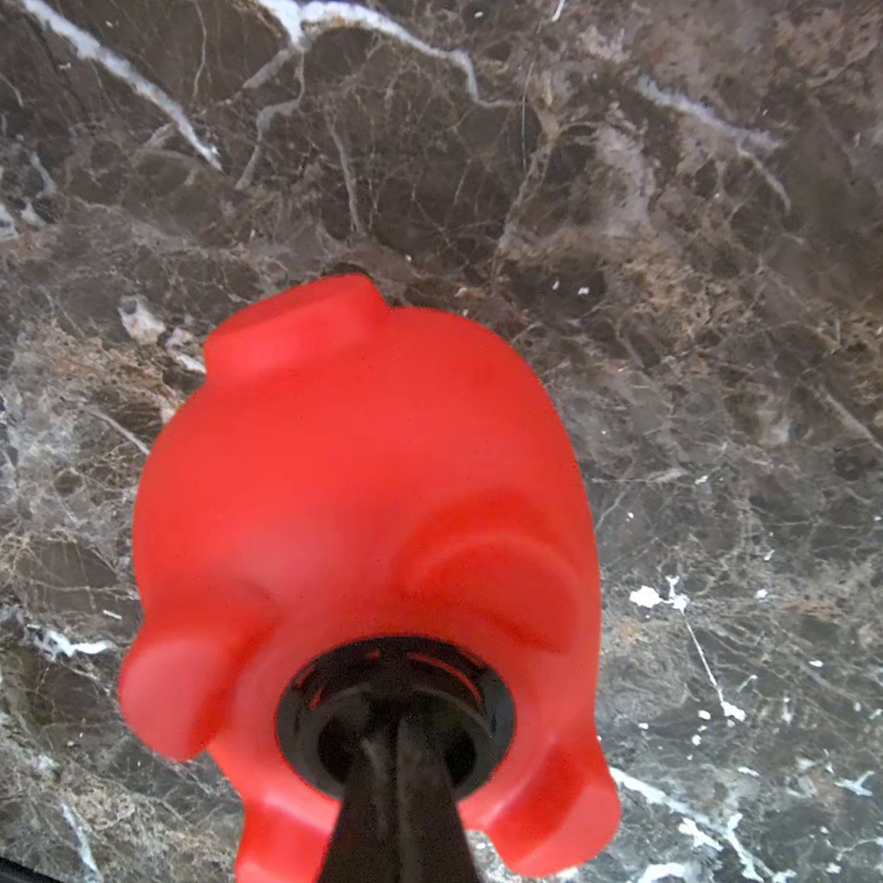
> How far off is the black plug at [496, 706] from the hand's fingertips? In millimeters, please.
The gap is 20 millimeters.
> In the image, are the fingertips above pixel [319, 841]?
Yes.
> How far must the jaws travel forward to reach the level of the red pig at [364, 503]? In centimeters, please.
0.7 centimeters forward.
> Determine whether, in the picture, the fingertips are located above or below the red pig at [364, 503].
The fingertips appear below the red pig at [364, 503] in the picture.
